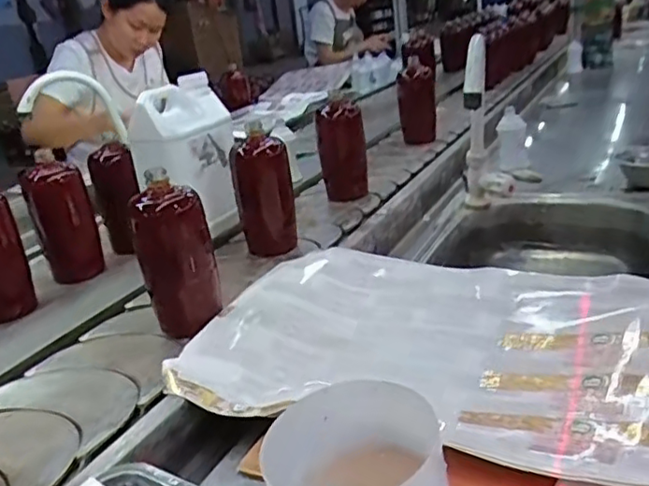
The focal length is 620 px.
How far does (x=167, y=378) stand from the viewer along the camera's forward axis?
61.9 centimetres

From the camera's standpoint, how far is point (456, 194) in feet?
4.025

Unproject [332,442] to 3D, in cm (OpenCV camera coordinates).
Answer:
(0.6, 15.8, 49.0)

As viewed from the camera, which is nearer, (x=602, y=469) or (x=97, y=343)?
(x=602, y=469)

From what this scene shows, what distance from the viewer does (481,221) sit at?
1.093m

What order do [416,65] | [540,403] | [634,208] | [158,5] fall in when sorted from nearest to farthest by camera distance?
1. [540,403]
2. [634,208]
3. [416,65]
4. [158,5]

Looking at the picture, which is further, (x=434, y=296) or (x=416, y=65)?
(x=416, y=65)

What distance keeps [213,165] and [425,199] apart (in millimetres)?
497

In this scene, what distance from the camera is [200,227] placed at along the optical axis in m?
0.722

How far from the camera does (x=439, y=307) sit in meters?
0.731

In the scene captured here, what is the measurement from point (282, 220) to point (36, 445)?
1.614 ft

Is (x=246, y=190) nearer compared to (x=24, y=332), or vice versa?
(x=24, y=332)

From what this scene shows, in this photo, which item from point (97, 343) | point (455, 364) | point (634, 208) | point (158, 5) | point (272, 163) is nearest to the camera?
point (455, 364)

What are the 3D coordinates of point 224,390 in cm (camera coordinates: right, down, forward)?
(-9.8, 14.5, 61.0)

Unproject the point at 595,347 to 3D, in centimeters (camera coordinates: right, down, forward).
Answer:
(26.1, 10.0, 59.8)

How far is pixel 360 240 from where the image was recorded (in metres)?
0.996

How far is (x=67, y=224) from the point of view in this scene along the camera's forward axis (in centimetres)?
92.8

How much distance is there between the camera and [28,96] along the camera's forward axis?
4.293 feet

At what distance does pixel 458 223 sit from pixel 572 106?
138.4 centimetres

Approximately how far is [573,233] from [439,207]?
0.897 feet

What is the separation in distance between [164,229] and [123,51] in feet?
4.550

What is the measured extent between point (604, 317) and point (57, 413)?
0.561m

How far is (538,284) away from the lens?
2.382 ft
